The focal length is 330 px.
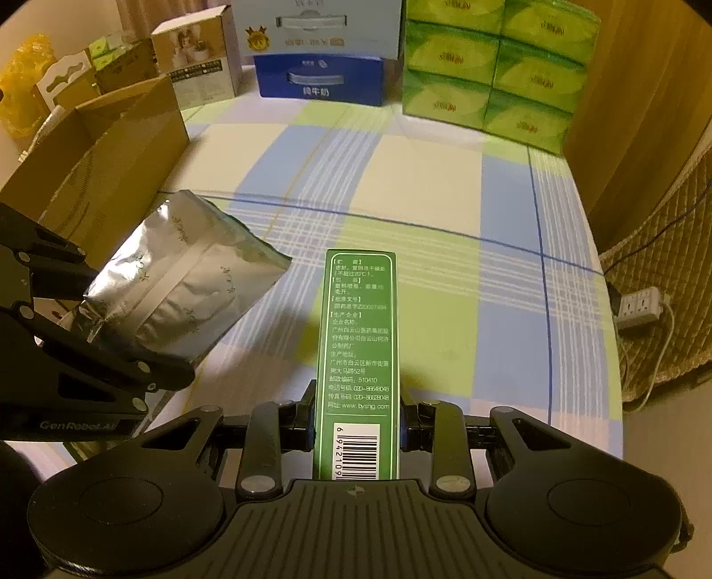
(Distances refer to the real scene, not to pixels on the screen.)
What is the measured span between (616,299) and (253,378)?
30.76 inches

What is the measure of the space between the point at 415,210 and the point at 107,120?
1.684 feet

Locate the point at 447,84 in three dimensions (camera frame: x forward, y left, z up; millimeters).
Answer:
(401, -139, 332)

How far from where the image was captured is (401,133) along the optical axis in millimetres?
439

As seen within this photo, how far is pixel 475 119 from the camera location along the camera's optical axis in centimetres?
43.3

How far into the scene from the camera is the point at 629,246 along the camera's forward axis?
0.656 meters

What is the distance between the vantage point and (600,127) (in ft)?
1.756

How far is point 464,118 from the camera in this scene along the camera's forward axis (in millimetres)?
439

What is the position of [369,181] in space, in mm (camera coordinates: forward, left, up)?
(384, -20, 153)

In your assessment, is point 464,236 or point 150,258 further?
point 464,236

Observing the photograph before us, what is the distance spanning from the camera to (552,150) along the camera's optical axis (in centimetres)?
42.3

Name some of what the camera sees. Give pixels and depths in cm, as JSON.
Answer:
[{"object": "blue milk box", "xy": [321, 80], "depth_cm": 46.0}, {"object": "power strip", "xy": [636, 307], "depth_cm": 55.3}, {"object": "open cardboard carton", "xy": [103, 164], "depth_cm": 25.9}]

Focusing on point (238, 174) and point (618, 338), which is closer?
point (238, 174)

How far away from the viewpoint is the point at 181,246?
0.499 ft

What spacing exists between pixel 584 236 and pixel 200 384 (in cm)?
46.2

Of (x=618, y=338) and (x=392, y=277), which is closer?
(x=392, y=277)

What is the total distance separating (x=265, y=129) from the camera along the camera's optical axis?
1.484 feet

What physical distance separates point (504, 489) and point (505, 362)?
24.0 centimetres
